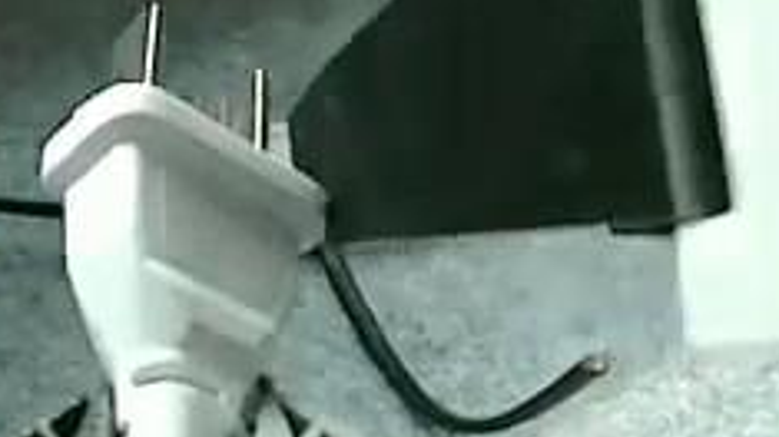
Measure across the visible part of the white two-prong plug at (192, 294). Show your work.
Physical span ≈ 1.9 cm
Endpoints: (84, 318), (298, 271)
Span in the image = sqrt((298 - 84)^2 + (318 - 271)^2) = 219 px
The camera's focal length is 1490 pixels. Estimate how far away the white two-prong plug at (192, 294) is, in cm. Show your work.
Distance from the camera = focal length * physical span / span in the image = 1490 * 1.9 / 219 = 12.9 cm
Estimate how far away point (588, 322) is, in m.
0.336
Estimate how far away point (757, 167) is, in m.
0.084
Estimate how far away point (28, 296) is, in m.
0.338
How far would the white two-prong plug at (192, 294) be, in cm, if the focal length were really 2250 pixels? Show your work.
Distance from the camera = focal length * physical span / span in the image = 2250 * 1.9 / 219 = 19.5 cm
